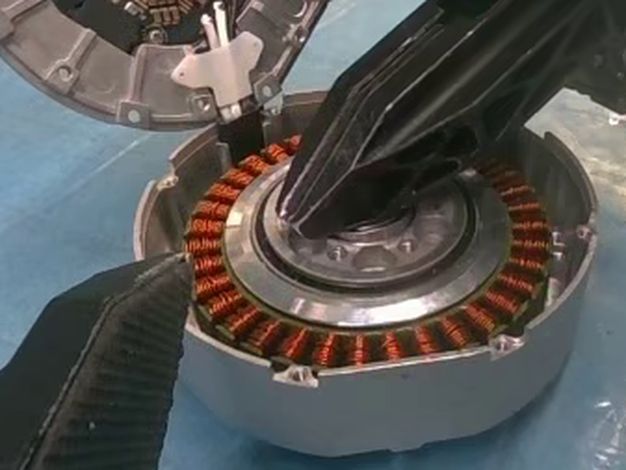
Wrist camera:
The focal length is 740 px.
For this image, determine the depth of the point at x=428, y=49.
13.2 cm.

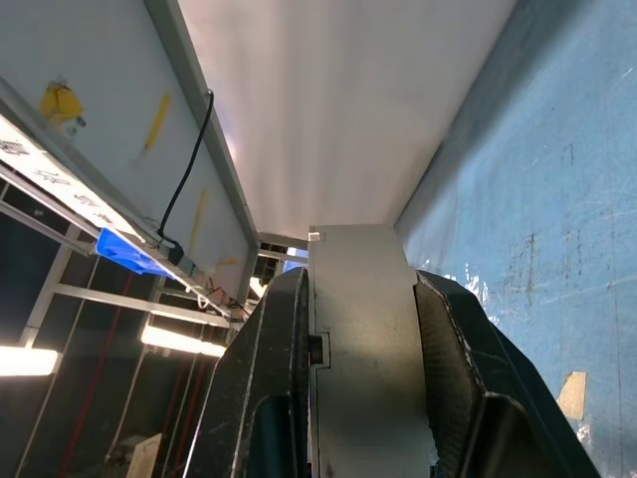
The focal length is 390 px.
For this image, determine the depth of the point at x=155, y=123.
52.9 cm.

